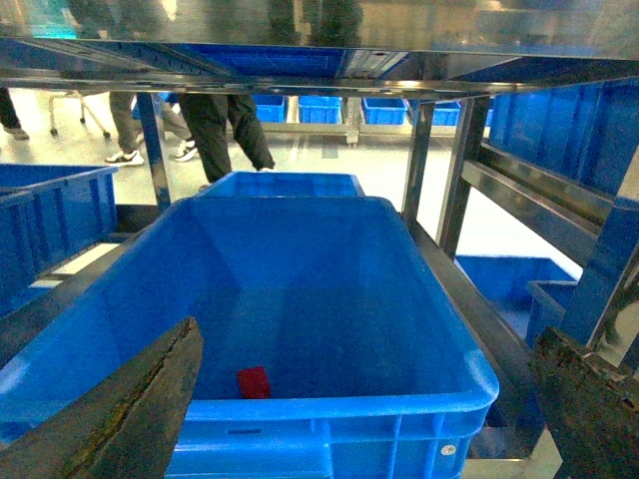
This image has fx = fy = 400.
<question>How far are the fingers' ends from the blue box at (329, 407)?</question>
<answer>Roughly 15.4cm</answer>
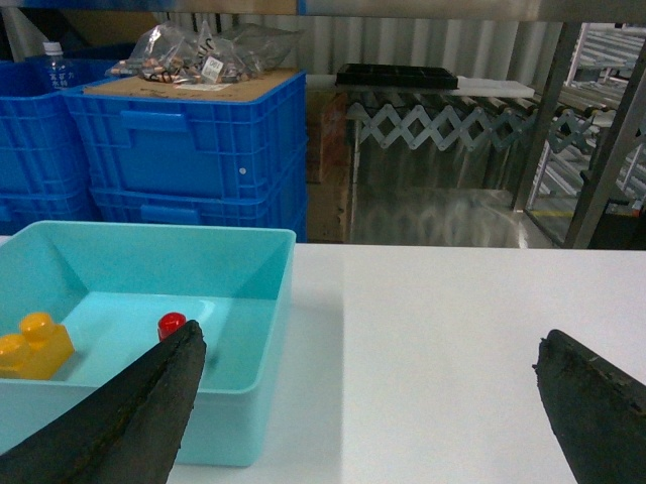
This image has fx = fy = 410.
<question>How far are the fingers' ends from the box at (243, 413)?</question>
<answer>Roughly 22.2cm</answer>
